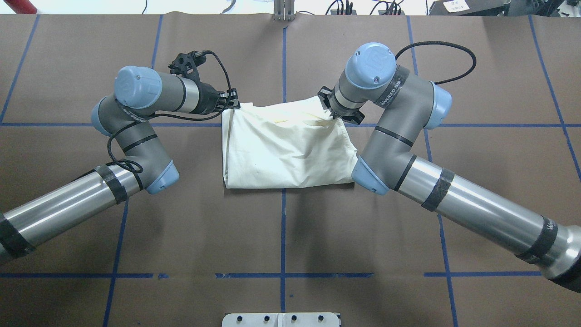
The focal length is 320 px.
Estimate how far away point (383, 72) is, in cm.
52.4
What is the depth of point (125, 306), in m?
0.73
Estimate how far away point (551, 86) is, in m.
0.95
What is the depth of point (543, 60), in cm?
98.4
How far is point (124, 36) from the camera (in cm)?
100.2
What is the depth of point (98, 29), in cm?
102.0
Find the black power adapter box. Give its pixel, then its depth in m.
(438, 7), 1.122 m
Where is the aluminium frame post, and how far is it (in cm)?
(283, 10), 99.2 cm
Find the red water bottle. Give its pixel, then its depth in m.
(19, 7), 1.123 m
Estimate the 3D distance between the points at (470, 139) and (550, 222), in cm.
43.6
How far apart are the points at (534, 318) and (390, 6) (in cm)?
102.4
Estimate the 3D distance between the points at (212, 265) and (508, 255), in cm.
72.6
